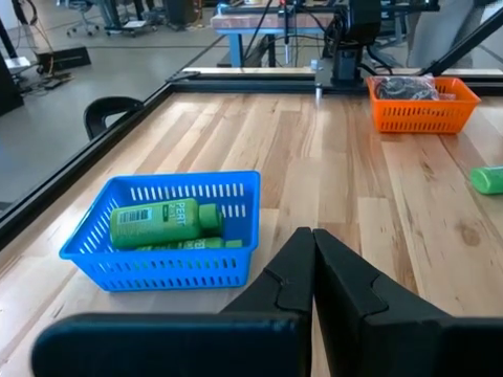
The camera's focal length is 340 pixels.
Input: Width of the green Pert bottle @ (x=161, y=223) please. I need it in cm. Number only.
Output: 3.7
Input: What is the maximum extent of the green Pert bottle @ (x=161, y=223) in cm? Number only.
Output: 10.0
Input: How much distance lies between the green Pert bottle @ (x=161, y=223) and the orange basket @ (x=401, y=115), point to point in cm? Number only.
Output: 38.3
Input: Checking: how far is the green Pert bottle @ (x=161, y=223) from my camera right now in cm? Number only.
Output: 30.8
